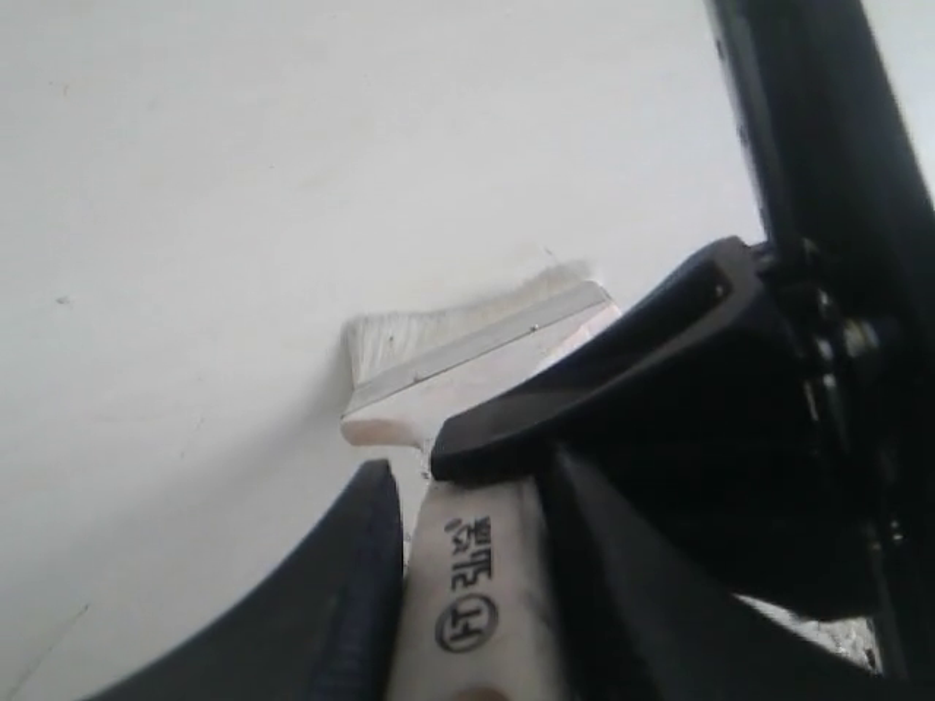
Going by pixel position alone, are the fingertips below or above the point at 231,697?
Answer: Above.
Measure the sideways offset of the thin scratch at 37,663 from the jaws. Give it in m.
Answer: 0.142 meters left.
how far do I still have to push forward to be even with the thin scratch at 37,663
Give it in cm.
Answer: Approximately 8.2 centimeters.
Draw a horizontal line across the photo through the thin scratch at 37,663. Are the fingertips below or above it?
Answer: Above.
